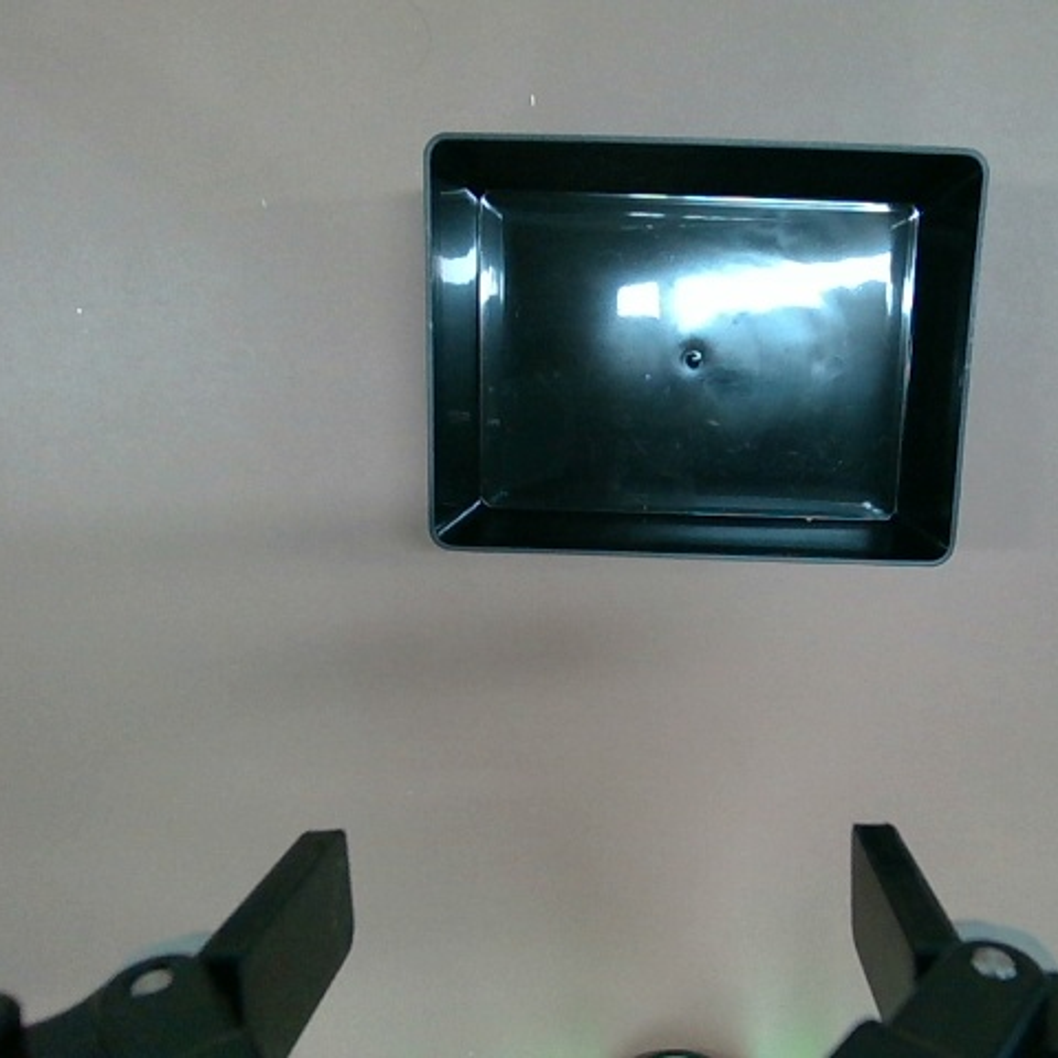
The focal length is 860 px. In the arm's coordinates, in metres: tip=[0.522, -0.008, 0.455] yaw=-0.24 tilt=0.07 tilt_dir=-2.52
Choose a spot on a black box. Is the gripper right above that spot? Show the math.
Black box: pixel (697, 150)
Going straight down, the gripper lands at: (663, 509)
Error right in the picture: about 0.024 m
Error up in the picture: about 0.220 m
Picture right, in the arm's axes = (cos(yaw), sin(yaw)) = (cos(-0.24), sin(-0.24)) = (0.971, -0.238)
Picture up, in the arm's axes = (-sin(yaw), cos(yaw)) = (0.238, 0.971)
Move = error right * picture right + error up * picture up = 0.024 * (0.971, -0.238) + 0.220 * (0.238, 0.971) = (0.076, 0.208) m
New position = tip + move = (0.522, -0.008) + (0.076, 0.208) = (0.598, 0.200) m
Distance to move = sqrt(0.076^2 + 0.208^2) = 0.221 m
Lined up (within 0.02 m)? 0.221 >= 0.02, so no
